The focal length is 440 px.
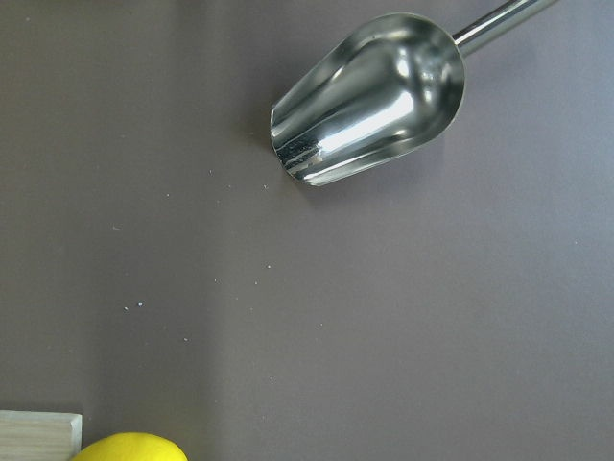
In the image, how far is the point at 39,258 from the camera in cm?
33.8

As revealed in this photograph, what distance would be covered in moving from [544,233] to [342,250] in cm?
16.8

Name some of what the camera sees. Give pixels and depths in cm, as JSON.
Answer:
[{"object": "scoop", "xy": [370, 102], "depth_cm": 32.5}]

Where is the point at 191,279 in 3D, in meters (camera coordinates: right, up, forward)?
(-0.091, -0.039, 0.345)

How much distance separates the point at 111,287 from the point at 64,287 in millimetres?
35

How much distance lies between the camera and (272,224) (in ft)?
1.149

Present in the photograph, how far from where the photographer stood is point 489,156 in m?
0.363

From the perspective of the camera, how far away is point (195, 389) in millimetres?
344

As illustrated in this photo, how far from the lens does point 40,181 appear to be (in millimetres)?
339

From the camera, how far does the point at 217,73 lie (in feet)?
1.145

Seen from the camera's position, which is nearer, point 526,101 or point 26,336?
point 26,336

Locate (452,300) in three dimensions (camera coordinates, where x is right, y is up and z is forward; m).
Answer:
(0.117, -0.057, 0.359)

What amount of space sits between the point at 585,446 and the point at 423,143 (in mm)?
285

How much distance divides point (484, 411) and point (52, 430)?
0.333m

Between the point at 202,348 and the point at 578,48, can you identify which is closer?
the point at 202,348

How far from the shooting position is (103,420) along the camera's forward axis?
33.9cm

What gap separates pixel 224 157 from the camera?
13.72 inches

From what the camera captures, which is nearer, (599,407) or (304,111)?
(304,111)
